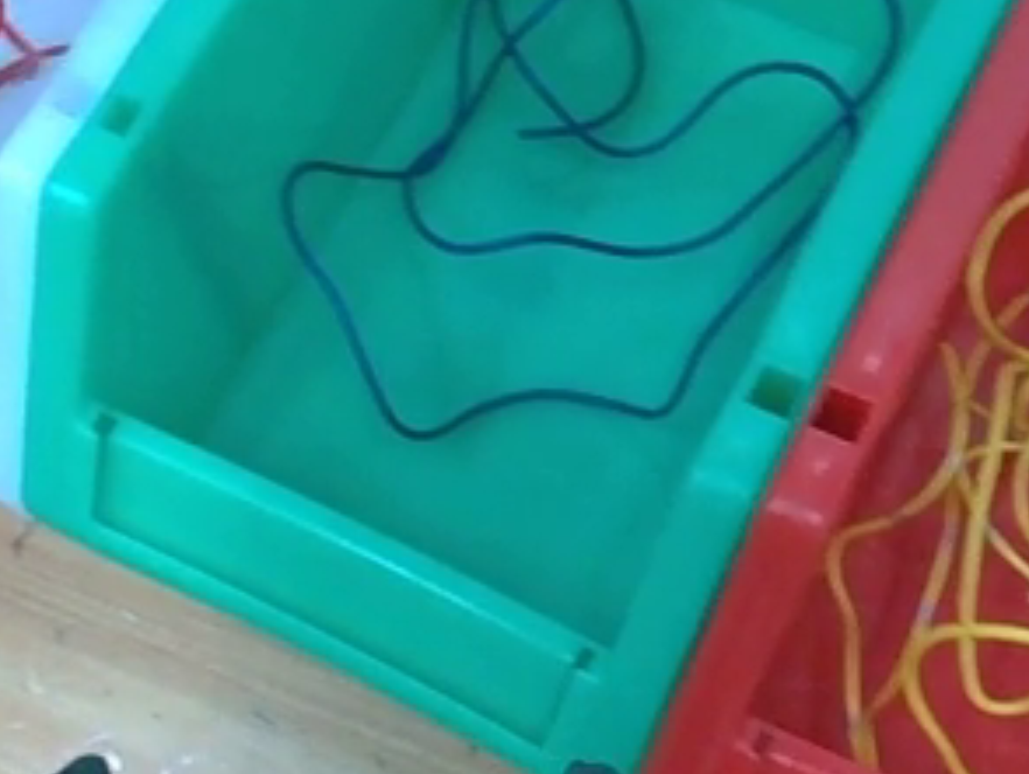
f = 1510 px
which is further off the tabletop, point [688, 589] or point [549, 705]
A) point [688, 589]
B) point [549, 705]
A
